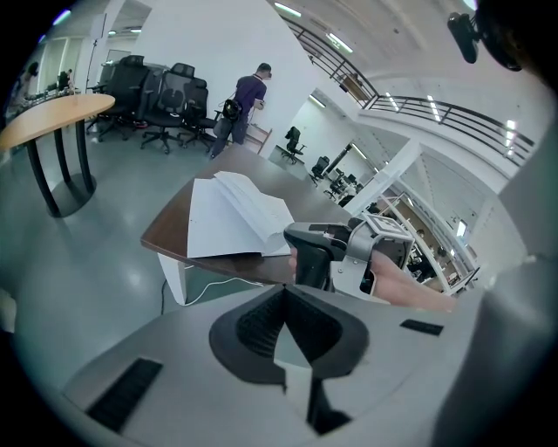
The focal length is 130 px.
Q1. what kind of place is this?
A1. open office or workshop space

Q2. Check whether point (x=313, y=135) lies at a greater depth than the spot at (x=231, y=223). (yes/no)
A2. yes

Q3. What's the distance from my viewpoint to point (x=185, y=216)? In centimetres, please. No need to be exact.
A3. 27 cm

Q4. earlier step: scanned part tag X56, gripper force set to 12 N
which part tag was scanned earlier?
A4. X56

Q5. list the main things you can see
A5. tables, office chairs, folded white sheet, person, railing, gripper, cable

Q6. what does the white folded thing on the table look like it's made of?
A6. It looks like paper or thin card.

